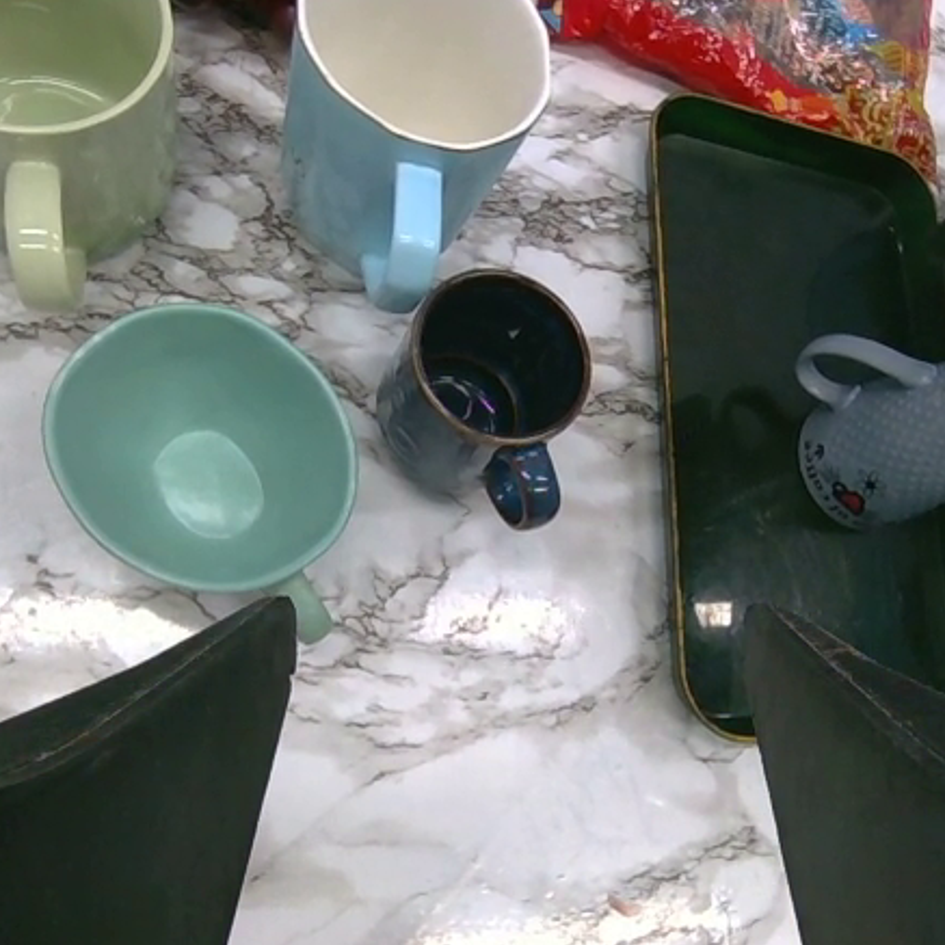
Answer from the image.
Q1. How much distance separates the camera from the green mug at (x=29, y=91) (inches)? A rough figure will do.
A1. Maybe 12in.

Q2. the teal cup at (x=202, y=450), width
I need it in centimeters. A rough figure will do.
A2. That'd be about 9cm.

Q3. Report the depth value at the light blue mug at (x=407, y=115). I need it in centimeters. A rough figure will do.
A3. 27cm from the camera.

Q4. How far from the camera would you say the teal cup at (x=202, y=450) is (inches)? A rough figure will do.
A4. Roughly 12in.

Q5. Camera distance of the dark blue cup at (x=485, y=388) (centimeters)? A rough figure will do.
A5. Maybe 35cm.

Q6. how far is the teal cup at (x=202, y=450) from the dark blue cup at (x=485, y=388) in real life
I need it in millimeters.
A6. It comes to 112mm.

